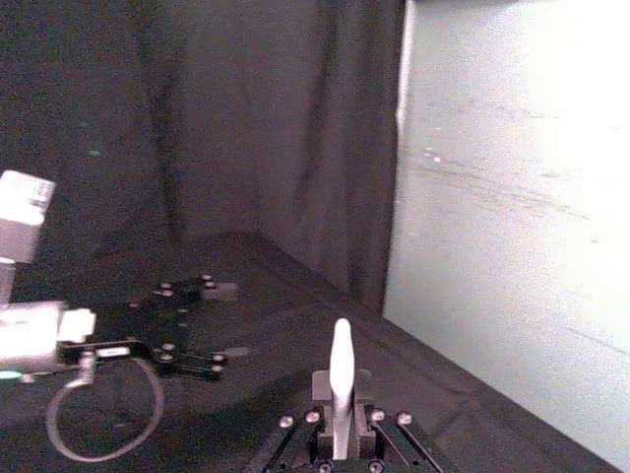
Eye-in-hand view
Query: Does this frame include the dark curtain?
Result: yes
